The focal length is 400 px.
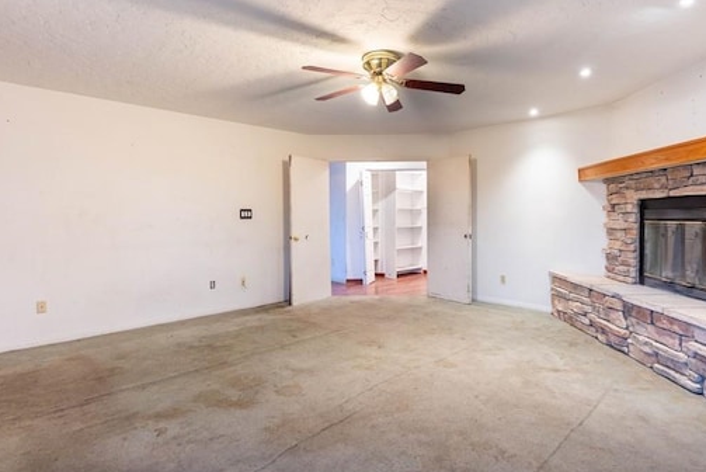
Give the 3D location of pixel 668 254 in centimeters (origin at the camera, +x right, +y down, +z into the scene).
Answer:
(267, 16, 319)

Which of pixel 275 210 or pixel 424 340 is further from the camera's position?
pixel 275 210

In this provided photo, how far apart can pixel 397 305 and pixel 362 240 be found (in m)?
2.10

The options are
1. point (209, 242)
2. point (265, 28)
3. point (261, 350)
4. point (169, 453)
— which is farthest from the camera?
point (209, 242)

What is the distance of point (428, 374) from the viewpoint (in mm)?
2859

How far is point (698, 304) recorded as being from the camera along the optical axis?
2695 mm

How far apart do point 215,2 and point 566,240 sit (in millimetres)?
4053

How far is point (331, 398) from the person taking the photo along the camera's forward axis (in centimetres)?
255

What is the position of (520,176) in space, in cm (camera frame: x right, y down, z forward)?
(205, -73, 469)

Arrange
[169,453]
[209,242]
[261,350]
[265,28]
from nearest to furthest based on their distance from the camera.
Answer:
[169,453] → [265,28] → [261,350] → [209,242]

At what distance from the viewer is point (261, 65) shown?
3.02 metres

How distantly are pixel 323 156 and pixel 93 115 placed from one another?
8.72 feet

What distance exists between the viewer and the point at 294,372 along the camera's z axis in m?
2.97

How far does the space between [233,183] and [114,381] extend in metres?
2.63

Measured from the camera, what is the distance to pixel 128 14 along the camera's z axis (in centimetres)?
232

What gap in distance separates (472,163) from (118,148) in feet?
13.4

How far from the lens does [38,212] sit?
12.2 ft

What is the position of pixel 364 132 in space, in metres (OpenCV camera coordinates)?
(0.17, -1.42, 5.38)

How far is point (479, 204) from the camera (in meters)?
5.14

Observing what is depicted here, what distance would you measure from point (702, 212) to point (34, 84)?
5.55m

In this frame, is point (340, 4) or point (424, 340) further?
point (424, 340)

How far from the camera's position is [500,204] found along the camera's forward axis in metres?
4.91

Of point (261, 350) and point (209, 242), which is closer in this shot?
point (261, 350)
